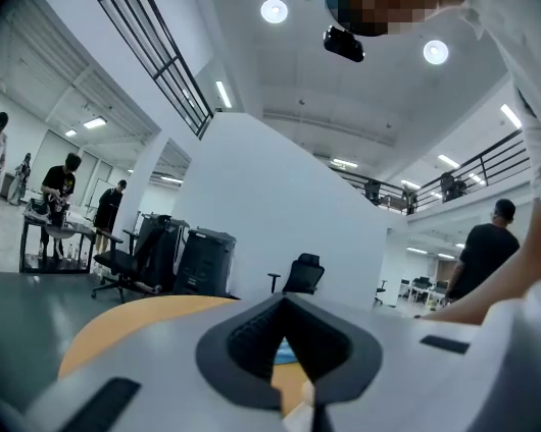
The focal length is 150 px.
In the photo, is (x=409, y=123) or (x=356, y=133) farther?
(x=356, y=133)

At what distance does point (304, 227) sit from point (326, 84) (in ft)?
15.01

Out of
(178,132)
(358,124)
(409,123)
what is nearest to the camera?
(178,132)

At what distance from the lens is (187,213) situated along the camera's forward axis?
2.50m

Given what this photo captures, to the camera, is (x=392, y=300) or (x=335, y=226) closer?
(x=335, y=226)

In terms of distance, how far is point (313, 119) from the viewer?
5.10 meters

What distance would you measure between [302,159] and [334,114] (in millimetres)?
3722

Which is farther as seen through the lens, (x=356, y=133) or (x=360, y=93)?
(x=356, y=133)

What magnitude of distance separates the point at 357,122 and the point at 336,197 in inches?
167.05

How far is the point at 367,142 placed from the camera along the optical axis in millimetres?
4938

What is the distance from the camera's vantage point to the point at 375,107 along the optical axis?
12.074 ft

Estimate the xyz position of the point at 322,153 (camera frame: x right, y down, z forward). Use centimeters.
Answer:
(232.8, -291.5, 654.3)

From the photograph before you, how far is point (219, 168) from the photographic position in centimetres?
263.9

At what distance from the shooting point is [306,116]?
510.5 centimetres

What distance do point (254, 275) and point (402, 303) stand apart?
5.61 m

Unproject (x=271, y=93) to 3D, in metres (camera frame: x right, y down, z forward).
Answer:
(-0.070, -4.296, 4.569)

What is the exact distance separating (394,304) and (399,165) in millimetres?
4849

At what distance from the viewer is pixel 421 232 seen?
3049 millimetres

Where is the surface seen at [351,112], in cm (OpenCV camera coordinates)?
(268.6, -358.0, 424.5)

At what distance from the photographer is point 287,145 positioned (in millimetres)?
2638

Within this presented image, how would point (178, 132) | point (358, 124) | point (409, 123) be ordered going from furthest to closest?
point (358, 124) → point (409, 123) → point (178, 132)

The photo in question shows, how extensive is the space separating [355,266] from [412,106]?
205.40 inches

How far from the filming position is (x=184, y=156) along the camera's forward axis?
2.63m
